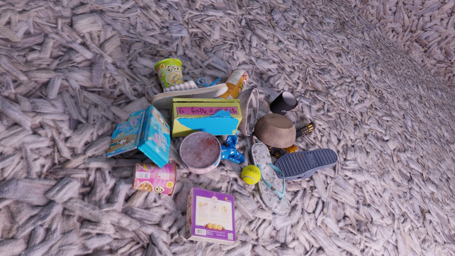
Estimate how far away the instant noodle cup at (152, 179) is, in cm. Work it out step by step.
Endpoints: (134, 178), (176, 178)
Actual size ≈ 11.8 cm
Size in the image = 176 - 134 = 42 px
Focal length ≈ 330 px
Depth = focal length * actual size / size in the image = 330 * 11.8 / 42 = 92.7 cm
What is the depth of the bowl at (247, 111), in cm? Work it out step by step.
Endpoints: (247, 89), (247, 136)
Actual size ≈ 17.3 cm
Size in the image = 136 - 89 = 47 px
Depth = focal length * actual size / size in the image = 330 * 17.3 / 47 = 121.5 cm
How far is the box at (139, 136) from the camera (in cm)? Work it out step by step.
Endpoints: (111, 136), (170, 136)
Actual size ≈ 17.0 cm
Size in the image = 170 - 111 = 59 px
Depth = focal length * actual size / size in the image = 330 * 17.0 / 59 = 95.1 cm
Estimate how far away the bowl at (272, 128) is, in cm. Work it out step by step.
Endpoints: (253, 130), (295, 130)
Actual size ≈ 16.0 cm
Size in the image = 295 - 253 = 42 px
Depth = focal length * actual size / size in the image = 330 * 16.0 / 42 = 125.7 cm
